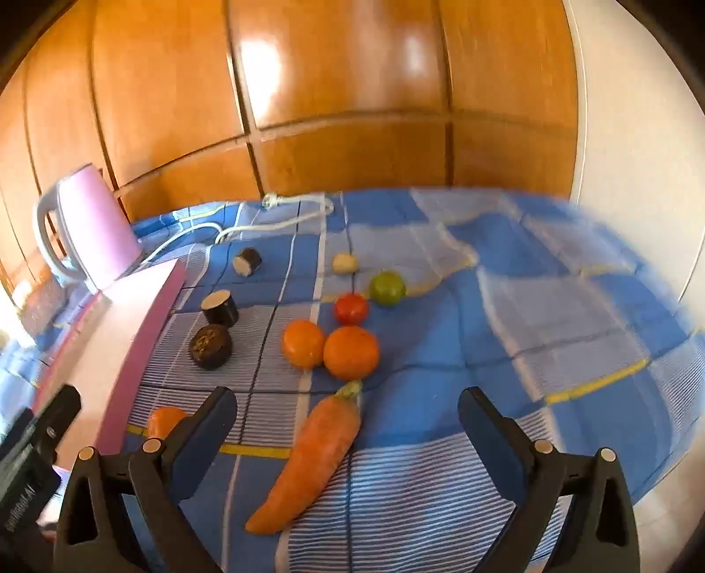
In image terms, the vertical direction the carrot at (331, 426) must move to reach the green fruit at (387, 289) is up.
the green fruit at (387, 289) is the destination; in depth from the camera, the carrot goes farther
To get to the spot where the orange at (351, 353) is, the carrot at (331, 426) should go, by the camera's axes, 1.1 cm to the right, 3.7 cm up and 3.5 cm forward.
